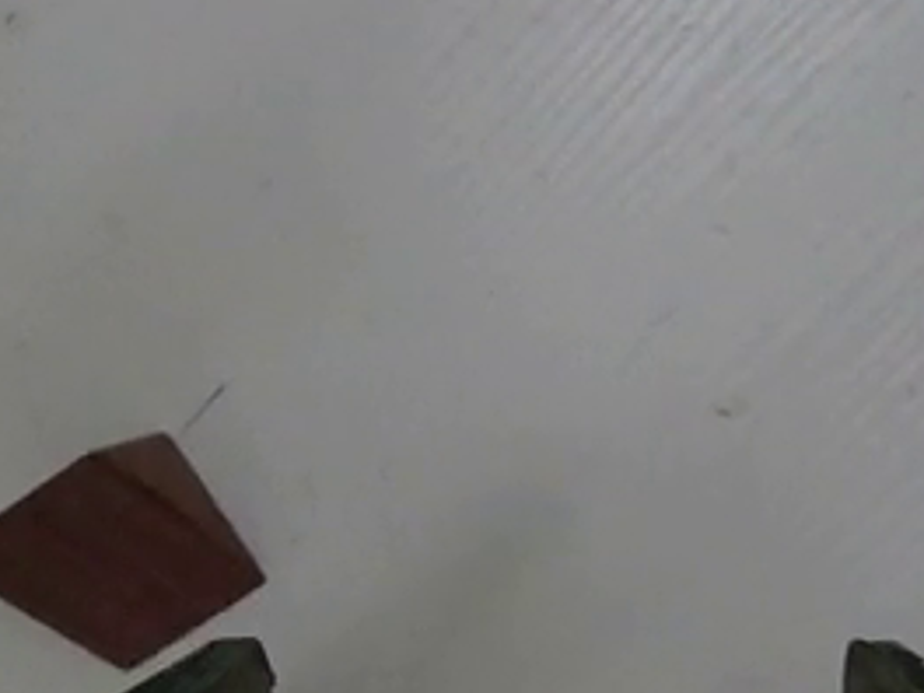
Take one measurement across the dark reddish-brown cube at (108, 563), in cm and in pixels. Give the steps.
Actual span ≈ 3.2 cm
Endpoints: (31, 617), (210, 494)
Apparent span = √((210 - 31)² + (617 - 494)²) = 217 px
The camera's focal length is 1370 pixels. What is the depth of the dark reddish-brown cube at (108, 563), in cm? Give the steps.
Depth = focal length × actual span / apparent span = 1370 × 3.2 / 217 = 20.2 cm
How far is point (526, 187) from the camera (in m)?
0.207
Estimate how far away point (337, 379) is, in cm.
21.3
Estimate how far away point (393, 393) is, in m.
0.213
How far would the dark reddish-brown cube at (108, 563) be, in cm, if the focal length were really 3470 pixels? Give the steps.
Depth = focal length × actual span / apparent span = 3470 × 3.2 / 217 = 51.2 cm
